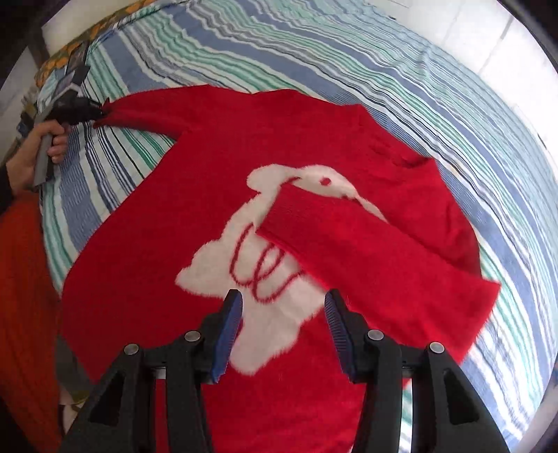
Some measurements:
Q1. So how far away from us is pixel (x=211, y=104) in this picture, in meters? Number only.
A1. 0.240

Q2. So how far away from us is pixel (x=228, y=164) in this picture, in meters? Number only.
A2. 0.205

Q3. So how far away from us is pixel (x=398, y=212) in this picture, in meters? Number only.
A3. 0.200

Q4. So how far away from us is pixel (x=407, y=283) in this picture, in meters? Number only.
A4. 0.172

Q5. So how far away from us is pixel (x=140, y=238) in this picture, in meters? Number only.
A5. 0.174

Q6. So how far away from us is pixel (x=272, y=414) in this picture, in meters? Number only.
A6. 0.131

